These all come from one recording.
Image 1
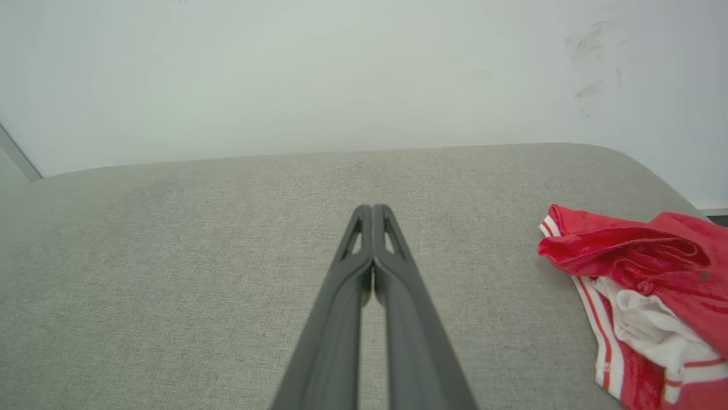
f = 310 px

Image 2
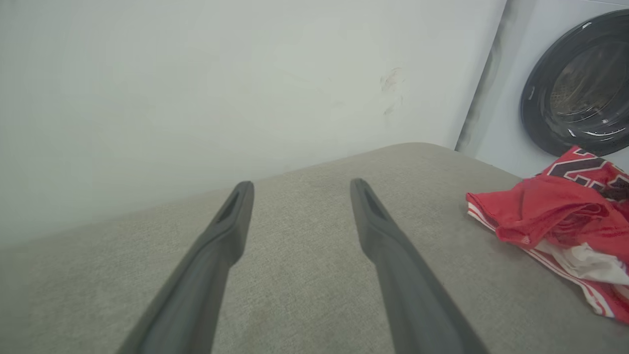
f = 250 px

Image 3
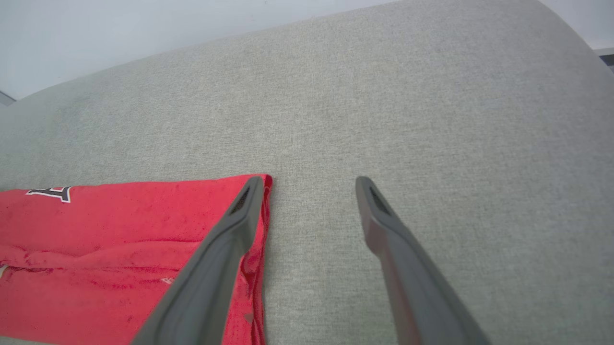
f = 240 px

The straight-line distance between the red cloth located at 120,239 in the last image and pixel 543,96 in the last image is 0.414 meters.
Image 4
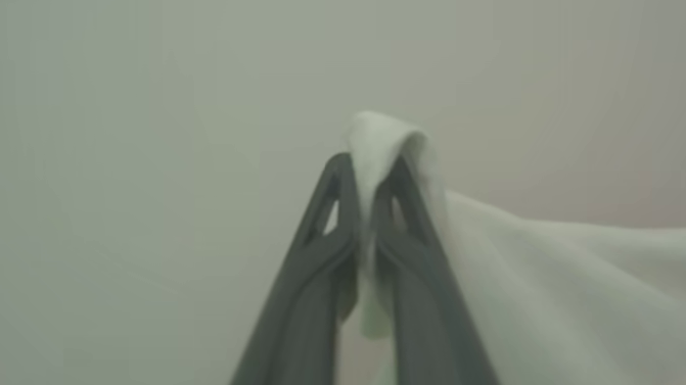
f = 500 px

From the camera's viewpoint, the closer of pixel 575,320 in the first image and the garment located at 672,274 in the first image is the garment located at 672,274 in the first image.
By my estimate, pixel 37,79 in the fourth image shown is 0.309 meters from the camera.
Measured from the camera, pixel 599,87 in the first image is 0.563 meters away.
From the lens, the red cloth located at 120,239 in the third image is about 0.215 meters away.
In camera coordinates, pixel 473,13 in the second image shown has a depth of 0.738 meters.
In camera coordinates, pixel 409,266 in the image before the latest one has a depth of 0.067 meters.
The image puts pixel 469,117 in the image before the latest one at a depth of 0.205 meters.
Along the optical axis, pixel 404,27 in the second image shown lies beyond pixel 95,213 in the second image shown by 0.202 meters.
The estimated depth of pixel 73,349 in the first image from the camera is 0.258 meters.
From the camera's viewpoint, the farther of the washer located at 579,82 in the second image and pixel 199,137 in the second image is the washer located at 579,82 in the second image.
